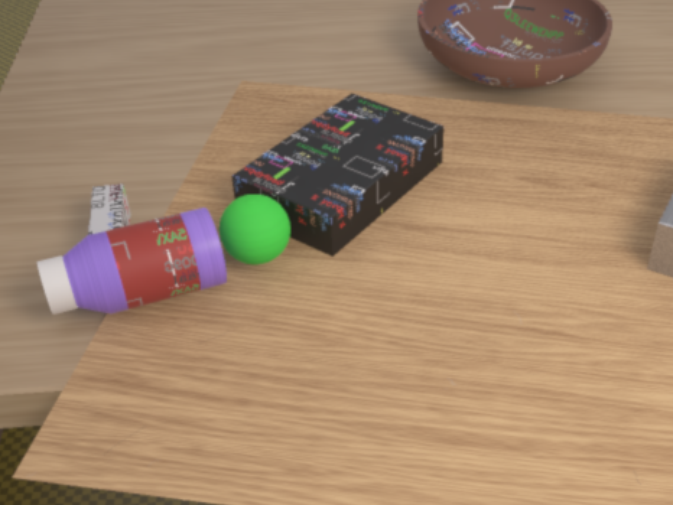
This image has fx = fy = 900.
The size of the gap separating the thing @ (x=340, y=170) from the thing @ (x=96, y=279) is 0.04 meters.
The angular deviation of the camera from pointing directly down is 51°.
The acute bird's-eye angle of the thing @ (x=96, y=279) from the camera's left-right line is 21°.
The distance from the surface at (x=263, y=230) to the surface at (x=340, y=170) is 0.08 meters.
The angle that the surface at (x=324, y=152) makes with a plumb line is 90°.
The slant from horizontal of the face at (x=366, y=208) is 90°.
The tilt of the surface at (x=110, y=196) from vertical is 90°.
